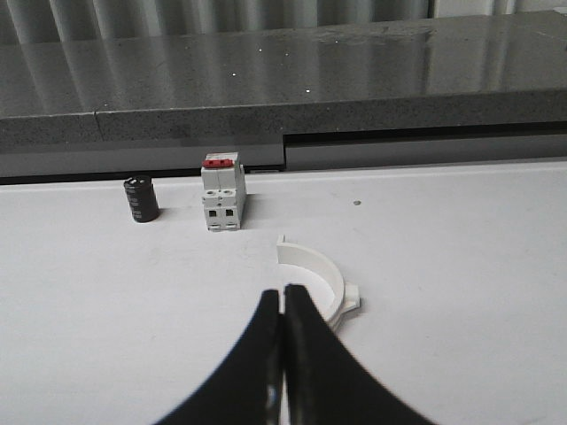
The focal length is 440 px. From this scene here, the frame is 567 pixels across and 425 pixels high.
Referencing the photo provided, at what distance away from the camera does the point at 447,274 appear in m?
0.383

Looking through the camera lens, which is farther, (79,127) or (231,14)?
(231,14)

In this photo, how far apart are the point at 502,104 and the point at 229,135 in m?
0.326

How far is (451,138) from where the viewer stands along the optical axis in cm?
55.6

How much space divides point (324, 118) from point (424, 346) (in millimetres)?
300

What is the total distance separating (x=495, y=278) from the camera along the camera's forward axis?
0.376 m

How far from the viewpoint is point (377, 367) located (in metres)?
0.305

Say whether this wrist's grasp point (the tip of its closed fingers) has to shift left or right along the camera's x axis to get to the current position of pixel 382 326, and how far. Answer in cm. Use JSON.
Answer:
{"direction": "right", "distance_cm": 7.5}

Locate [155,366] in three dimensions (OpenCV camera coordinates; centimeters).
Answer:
(-9.1, 11.9, 31.9)

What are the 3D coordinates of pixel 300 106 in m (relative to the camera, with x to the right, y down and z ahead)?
(0.024, -0.115, 0.524)

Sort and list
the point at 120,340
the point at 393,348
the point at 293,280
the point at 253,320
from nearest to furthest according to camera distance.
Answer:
1. the point at 253,320
2. the point at 393,348
3. the point at 120,340
4. the point at 293,280

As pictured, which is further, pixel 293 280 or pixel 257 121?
pixel 257 121

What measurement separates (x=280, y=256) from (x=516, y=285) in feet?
0.662

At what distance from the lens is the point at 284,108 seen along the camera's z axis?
1.725 ft

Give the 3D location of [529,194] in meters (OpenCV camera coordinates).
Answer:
(0.276, -0.009, 0.489)

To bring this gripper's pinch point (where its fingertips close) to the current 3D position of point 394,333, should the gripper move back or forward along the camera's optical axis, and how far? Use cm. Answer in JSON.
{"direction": "forward", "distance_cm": 21.4}

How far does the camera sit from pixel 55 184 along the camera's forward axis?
0.591 meters

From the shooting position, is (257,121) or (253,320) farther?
(257,121)

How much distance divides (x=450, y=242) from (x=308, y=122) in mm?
218

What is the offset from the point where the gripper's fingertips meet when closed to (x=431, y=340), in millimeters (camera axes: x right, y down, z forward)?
(107, 69, 206)

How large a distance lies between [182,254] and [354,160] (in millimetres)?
262

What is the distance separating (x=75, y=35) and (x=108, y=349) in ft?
3.394

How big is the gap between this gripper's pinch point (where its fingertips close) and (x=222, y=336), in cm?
23.9

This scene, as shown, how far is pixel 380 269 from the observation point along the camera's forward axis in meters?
0.396

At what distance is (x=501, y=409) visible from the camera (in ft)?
0.891

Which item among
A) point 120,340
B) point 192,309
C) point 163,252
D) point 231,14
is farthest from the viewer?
point 231,14

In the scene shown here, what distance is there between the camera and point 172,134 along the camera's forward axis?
1.802 ft
